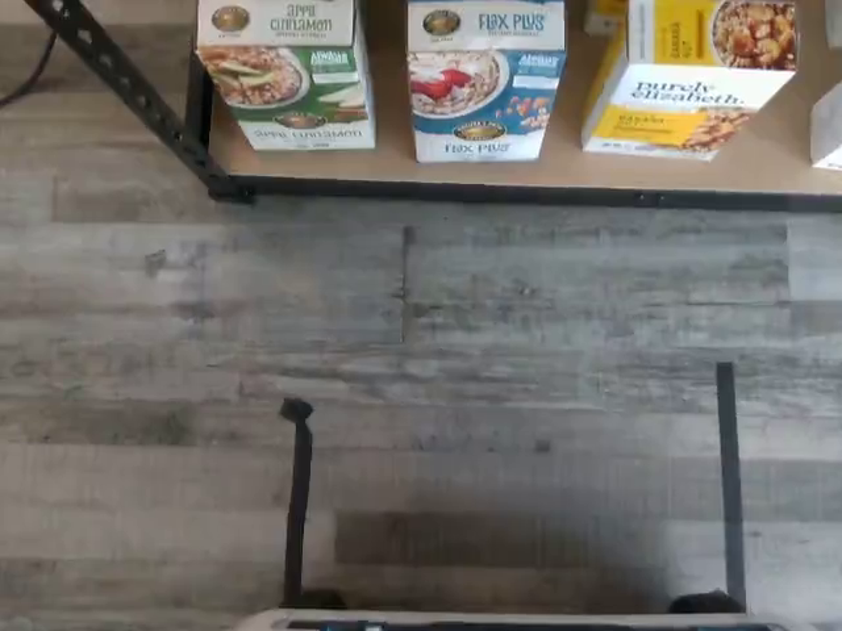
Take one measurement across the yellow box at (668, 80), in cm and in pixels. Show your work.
True span ≈ 16.2 cm
Endpoints: (596, 80), (790, 80)
Apparent span = 790 - 596 = 194 px
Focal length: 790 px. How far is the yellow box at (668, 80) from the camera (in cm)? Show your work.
Distance = focal length · true span / apparent span = 790 · 16.2 / 194 = 66.0 cm
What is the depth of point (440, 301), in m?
0.874
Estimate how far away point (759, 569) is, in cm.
83.2
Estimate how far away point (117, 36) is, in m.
0.920
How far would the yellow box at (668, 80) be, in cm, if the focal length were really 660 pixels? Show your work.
Distance = focal length · true span / apparent span = 660 · 16.2 / 194 = 55.1 cm
